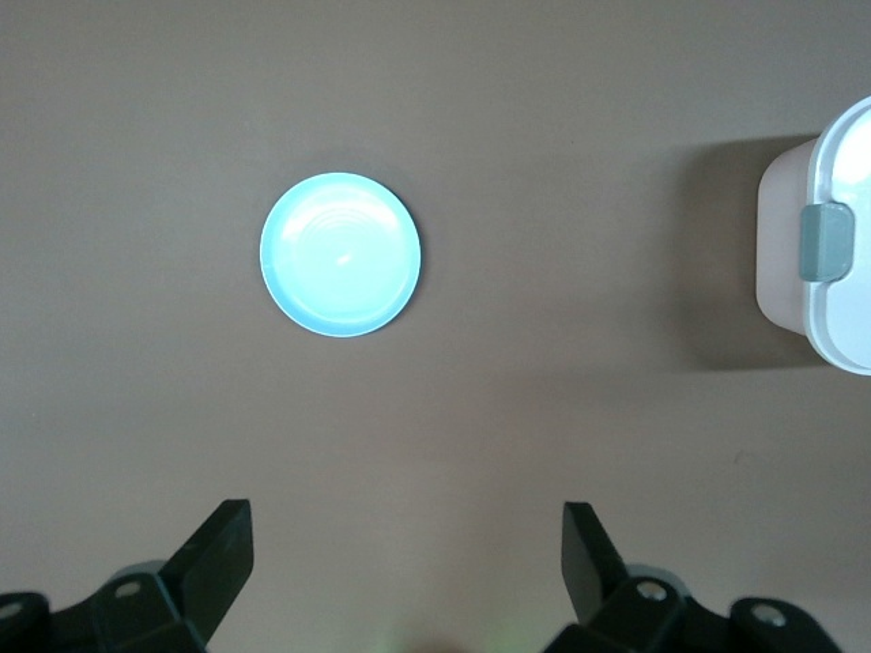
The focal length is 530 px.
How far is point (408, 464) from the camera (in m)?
0.65
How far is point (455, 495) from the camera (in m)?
0.66
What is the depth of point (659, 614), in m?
0.10
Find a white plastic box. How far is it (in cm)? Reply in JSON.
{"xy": [814, 189], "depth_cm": 43.8}
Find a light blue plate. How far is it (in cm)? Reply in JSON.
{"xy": [340, 244], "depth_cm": 60.7}
